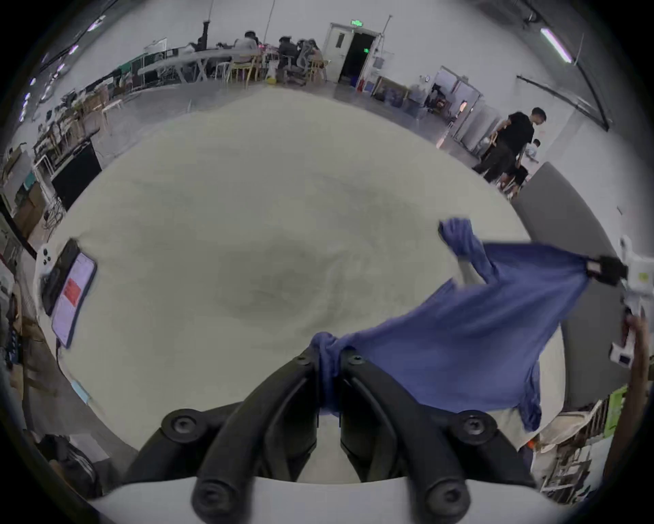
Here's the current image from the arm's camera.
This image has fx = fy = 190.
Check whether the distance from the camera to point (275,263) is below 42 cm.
yes
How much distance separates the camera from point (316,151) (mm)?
It's roughly 466 mm from the lens.
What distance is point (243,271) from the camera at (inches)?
10 in, roughly.
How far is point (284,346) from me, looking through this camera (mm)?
Depth: 220 mm.
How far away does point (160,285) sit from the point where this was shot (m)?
It's about 0.21 m away.
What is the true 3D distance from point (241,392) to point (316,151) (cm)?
Straight line: 54 cm.
